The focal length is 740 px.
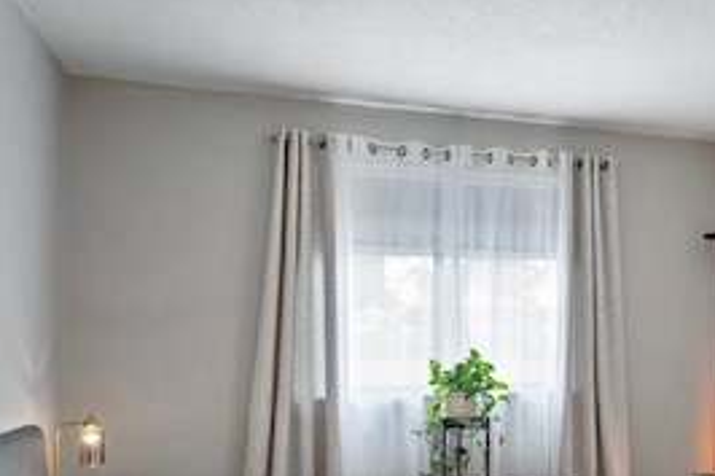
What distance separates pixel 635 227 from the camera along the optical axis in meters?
4.61

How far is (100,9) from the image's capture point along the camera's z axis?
3.46 meters

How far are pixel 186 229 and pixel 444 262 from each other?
137 cm

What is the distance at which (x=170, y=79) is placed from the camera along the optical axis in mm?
4285

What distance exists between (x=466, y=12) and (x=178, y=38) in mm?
1316

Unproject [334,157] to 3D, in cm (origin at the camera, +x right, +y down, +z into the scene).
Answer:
(-7, -43, 434)

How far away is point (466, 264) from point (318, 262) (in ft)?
2.75

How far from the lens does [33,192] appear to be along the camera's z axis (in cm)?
361

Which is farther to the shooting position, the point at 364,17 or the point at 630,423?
the point at 630,423

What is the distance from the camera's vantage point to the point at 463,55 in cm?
356

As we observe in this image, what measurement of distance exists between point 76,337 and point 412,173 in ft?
6.30

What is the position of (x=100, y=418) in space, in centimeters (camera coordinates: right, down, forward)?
(-123, 94, 415)

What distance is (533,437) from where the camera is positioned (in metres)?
4.34

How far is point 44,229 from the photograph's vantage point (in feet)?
12.4

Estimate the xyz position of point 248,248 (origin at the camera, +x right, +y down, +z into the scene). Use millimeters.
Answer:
(-526, 79, 4325)

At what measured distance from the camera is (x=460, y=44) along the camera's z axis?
11.3ft

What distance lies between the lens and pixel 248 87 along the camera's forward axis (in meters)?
4.31

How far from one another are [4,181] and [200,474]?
1.78 m

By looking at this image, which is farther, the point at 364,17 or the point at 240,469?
the point at 240,469

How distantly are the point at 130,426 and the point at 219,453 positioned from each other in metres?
0.44

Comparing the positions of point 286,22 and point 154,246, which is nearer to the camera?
point 286,22
